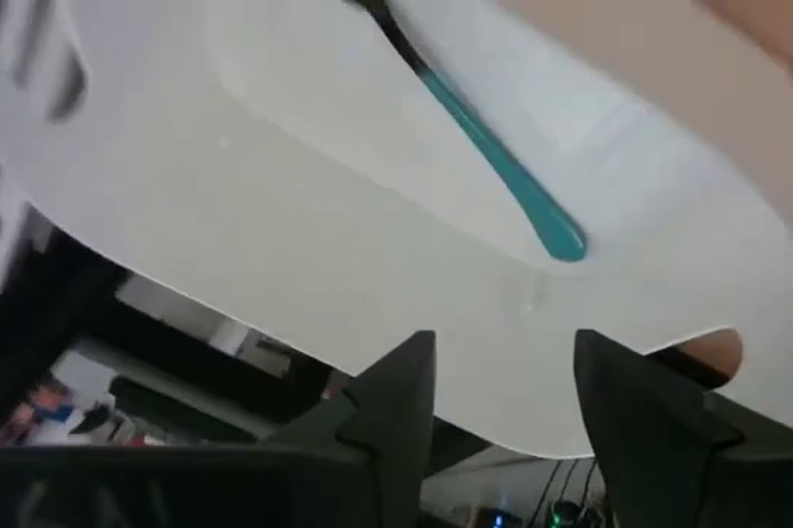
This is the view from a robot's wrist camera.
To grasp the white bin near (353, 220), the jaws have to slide left.
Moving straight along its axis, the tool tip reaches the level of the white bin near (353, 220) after 3.2 in.
